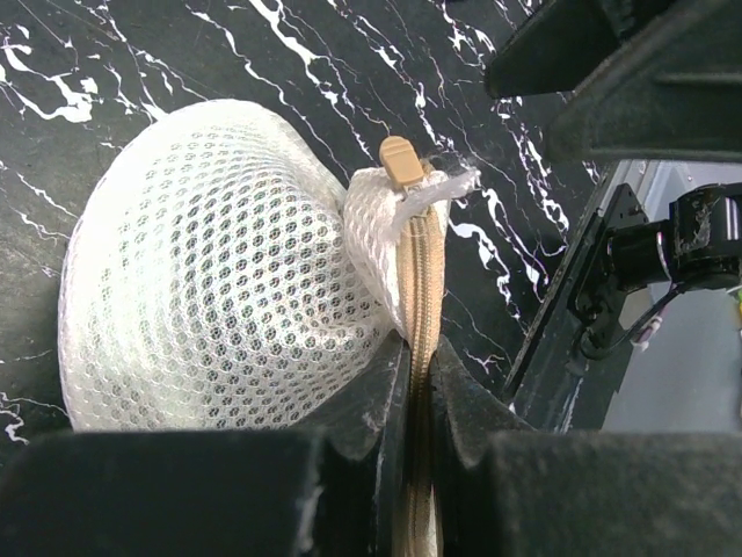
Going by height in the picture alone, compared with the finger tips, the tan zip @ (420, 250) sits higher.
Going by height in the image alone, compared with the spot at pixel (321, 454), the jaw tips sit higher.
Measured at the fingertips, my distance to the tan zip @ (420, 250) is 3 cm.
